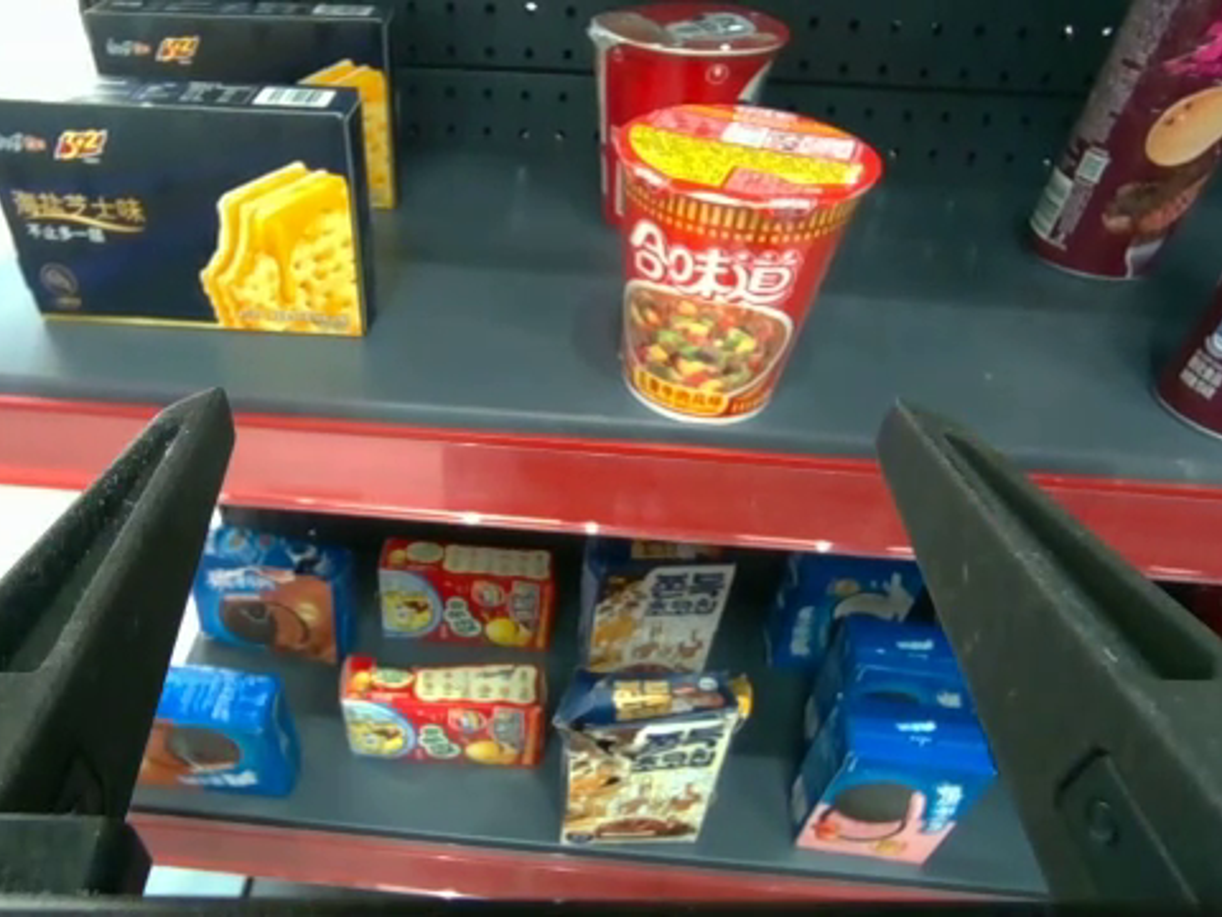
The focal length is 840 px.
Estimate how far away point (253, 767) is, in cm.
59.0
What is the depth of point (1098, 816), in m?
0.083
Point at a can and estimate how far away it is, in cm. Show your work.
Pixel: (1197, 52)
Opposite edges: (1098, 82), (1218, 159)
Apparent size = sqrt((1218 - 1098)^2 + (159 - 82)^2) = 143 px
Physical size: about 6.8 cm
Depth = focal length * physical size / apparent size = 840 * 6.8 / 143 = 39.9 cm
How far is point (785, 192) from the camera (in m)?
0.273
